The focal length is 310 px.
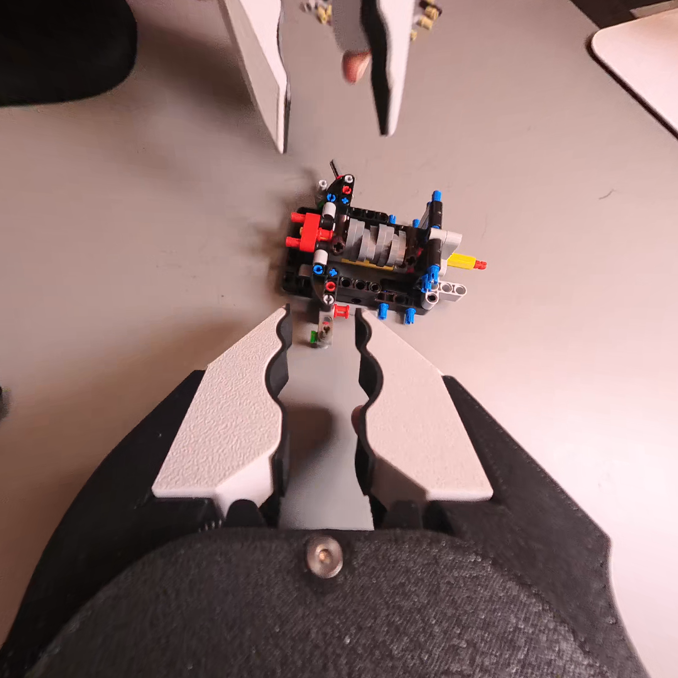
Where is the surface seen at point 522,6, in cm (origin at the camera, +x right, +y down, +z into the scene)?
(17.1, -31.3, 30.0)

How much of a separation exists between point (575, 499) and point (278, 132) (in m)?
0.23

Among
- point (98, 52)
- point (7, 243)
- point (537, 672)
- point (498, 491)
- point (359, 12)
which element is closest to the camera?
point (537, 672)

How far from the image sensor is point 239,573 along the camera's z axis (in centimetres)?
4.7

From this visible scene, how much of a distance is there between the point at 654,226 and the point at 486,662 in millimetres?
297

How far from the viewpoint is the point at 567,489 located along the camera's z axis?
0.537ft

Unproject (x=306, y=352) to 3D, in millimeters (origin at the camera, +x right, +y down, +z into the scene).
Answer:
(-19, 8, 175)

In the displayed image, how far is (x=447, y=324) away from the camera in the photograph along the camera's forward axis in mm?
188

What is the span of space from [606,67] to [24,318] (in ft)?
1.57

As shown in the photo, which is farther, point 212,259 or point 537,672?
point 212,259

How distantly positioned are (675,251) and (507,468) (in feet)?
0.85

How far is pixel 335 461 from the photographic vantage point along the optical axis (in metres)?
0.16

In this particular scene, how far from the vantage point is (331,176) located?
217 mm

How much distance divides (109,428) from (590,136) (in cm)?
38.4

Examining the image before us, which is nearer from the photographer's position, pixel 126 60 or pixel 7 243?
pixel 7 243

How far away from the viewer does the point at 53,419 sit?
0.15 m

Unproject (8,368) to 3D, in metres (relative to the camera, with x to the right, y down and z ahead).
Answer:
(-0.175, 0.015, 0.157)

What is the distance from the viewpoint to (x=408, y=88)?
0.827ft

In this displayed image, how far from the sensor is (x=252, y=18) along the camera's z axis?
120mm

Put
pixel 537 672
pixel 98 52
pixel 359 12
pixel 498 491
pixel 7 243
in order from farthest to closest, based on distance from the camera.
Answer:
pixel 98 52 > pixel 7 243 > pixel 359 12 > pixel 498 491 > pixel 537 672

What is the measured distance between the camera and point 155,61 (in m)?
0.24

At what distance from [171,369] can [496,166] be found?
0.26 meters

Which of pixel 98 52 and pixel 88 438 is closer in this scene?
pixel 88 438
